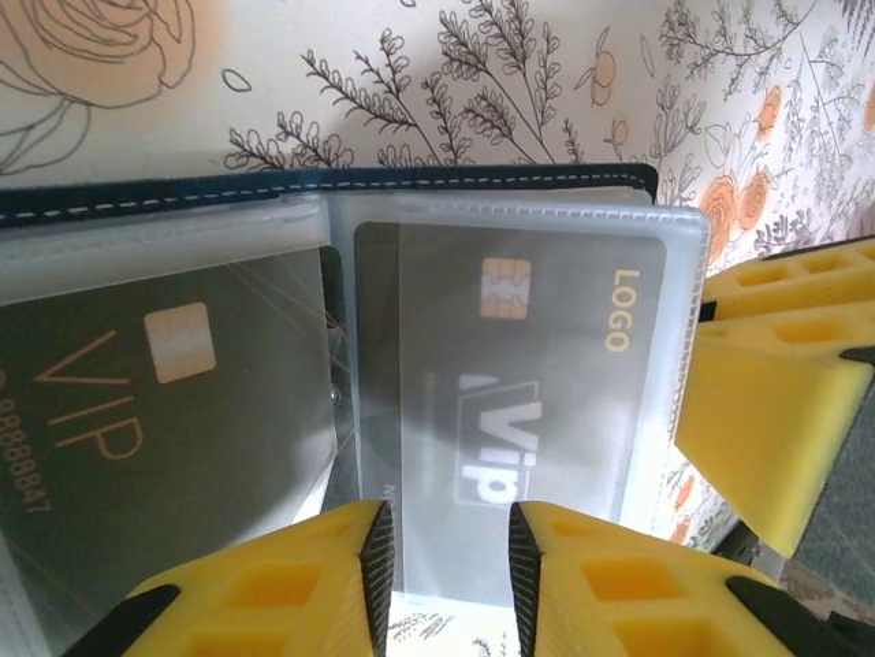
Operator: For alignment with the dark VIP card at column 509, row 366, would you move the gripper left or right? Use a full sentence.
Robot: Horizontally, the dark VIP card at column 509, row 366 is offset from the gripper to the right.
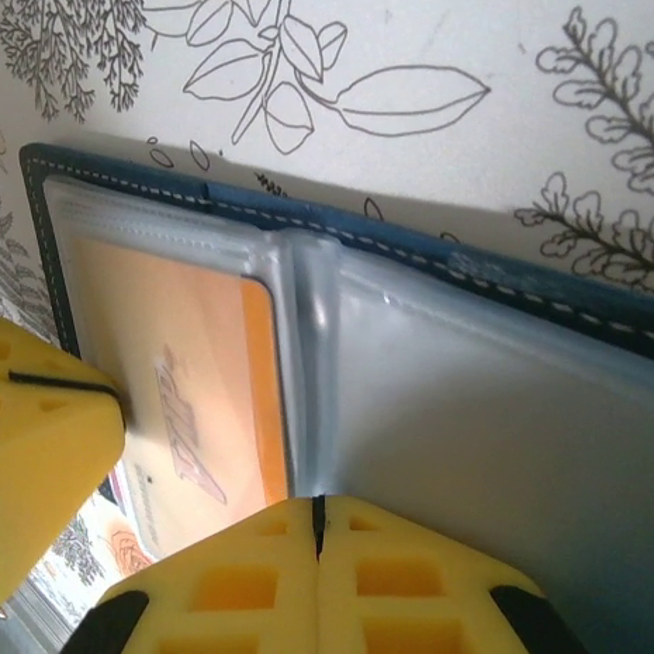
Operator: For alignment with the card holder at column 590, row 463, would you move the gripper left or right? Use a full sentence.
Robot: Horizontally, the card holder at column 590, row 463 is offset from the gripper to the right.
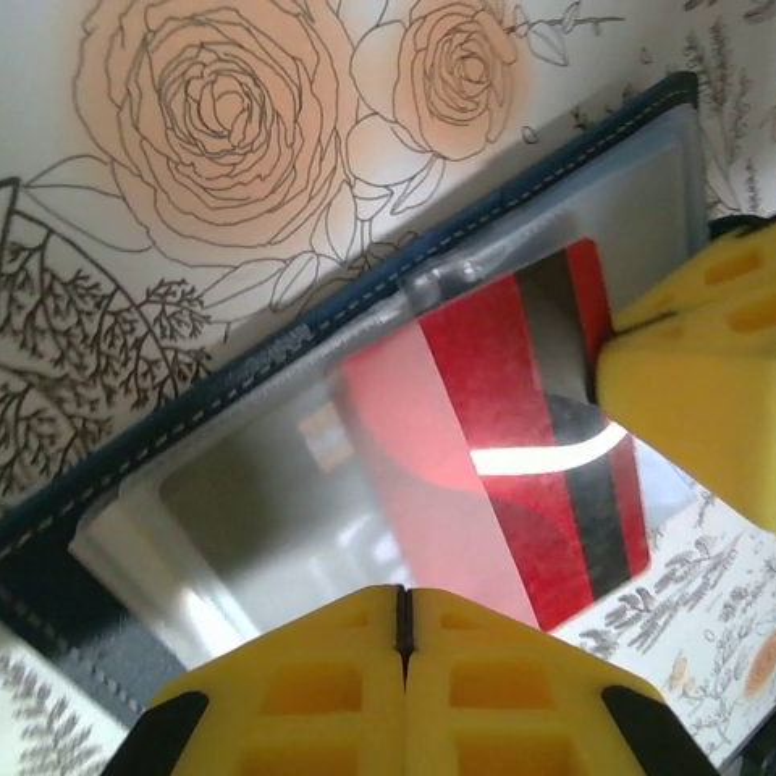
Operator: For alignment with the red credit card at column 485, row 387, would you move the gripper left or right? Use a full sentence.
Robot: Horizontally, the red credit card at column 485, row 387 is offset from the gripper to the right.
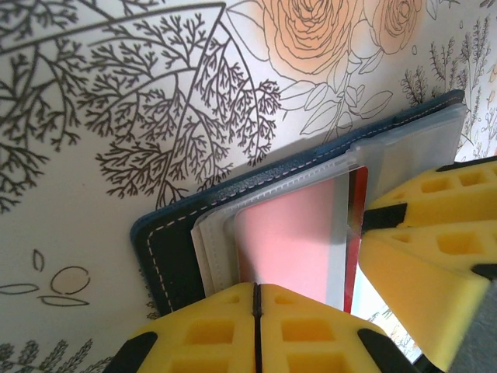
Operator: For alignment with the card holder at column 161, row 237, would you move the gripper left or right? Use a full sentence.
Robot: Horizontally, the card holder at column 161, row 237 is offset from the gripper to the left.
